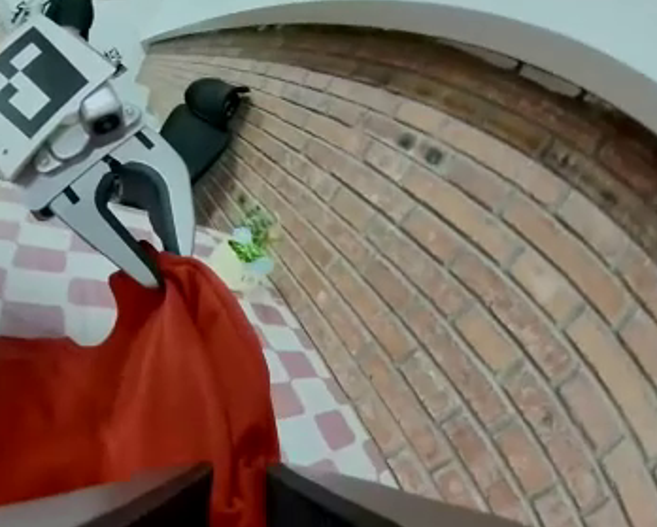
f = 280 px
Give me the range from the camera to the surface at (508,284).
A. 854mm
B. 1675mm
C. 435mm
C
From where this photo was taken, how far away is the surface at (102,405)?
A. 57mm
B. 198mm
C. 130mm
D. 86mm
B
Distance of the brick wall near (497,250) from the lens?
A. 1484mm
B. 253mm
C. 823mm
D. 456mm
D
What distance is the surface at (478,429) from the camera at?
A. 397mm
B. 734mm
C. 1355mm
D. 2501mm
A
